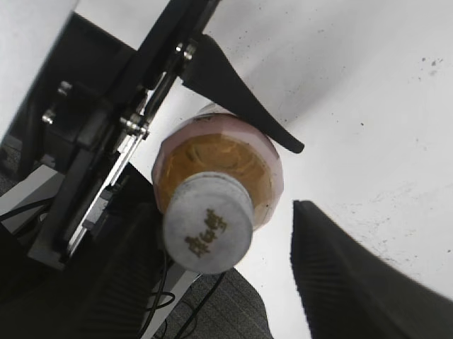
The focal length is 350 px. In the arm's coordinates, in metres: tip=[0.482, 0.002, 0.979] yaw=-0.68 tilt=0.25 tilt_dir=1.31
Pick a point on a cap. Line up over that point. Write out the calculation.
Cap: at (208, 222)
Going straight down, the gripper lands at: (225, 228)
Error right in the picture ≈ -0.005 m
Error up in the picture ≈ 0.006 m
Picture right, in the arm's axes = (cos(yaw), sin(yaw)) = (cos(-0.68), sin(-0.68)) = (0.778, -0.629)
Picture up, in the arm's axes = (-sin(yaw), cos(yaw)) = (0.629, 0.778)
Move = error right × picture right + error up × picture up = -0.005 × (0.778, -0.629) + 0.006 × (0.629, 0.778) = (0.000, 0.008) m
Goal = tip + move = (0.482, 0.002) + (0.000, 0.008) = (0.482, 0.010) m
Distance to move = √(0.000² + 0.008²) = 0.008 m
Lined up already (within 0.02 m)? 0.008 < 0.02, so yes
